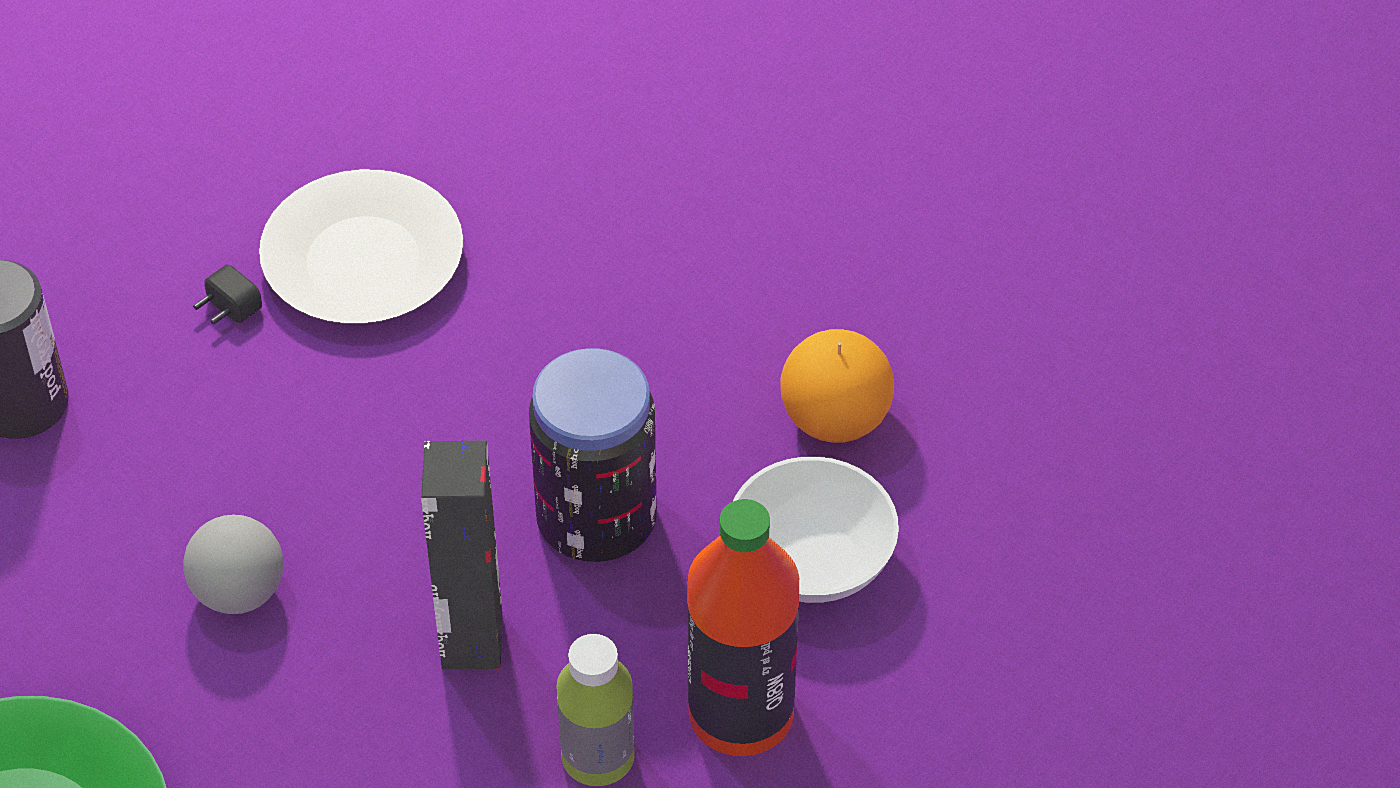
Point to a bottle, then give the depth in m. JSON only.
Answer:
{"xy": [742, 635], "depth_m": 1.874}

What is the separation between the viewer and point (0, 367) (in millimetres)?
2076

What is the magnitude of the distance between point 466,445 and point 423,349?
30.6 centimetres

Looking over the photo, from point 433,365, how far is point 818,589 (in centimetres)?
33.2

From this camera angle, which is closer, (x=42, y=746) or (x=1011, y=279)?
(x=42, y=746)

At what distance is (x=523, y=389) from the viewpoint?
7.119ft

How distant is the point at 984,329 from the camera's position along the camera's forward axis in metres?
2.204

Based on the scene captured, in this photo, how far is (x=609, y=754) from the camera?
1.943m

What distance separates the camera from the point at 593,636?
190.1 cm

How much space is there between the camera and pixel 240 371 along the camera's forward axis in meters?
2.180

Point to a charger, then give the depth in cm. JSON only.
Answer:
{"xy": [231, 295], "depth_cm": 218.9}

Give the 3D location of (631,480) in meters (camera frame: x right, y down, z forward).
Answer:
(-0.045, 0.057, 2.014)

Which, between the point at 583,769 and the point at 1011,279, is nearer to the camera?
the point at 583,769

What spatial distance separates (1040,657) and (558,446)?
348 millimetres

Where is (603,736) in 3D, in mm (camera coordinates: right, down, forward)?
(-60, 214, 1924)

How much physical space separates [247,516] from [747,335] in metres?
0.378

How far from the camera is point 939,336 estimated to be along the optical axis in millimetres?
2200

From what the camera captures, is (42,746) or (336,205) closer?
(42,746)

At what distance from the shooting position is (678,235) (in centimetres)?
225.8
